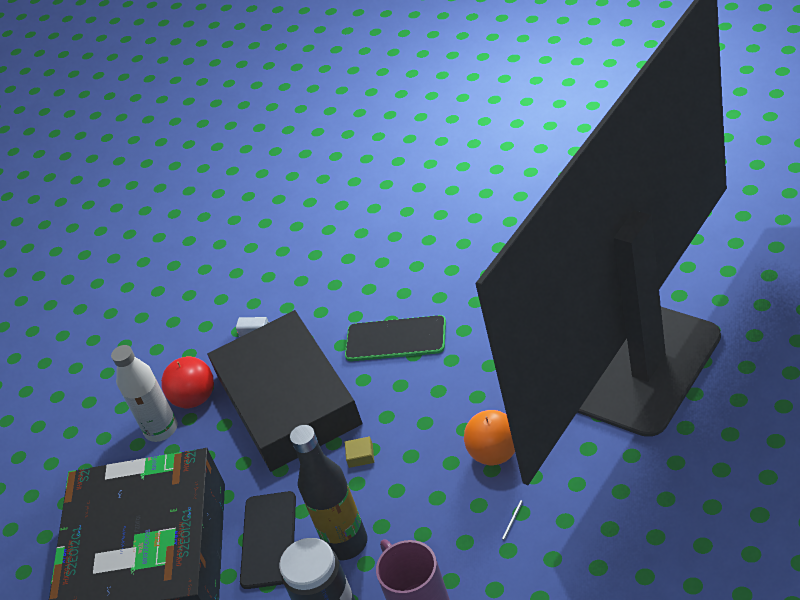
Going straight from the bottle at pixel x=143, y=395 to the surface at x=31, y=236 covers 0.60 m.
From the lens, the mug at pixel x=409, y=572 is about 1.75 m away.
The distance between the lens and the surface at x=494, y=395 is 1.97 m.
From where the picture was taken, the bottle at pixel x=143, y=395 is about 1.97 m away.
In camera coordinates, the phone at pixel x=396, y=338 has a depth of 2.08 m.
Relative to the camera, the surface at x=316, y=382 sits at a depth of 1.98 m.
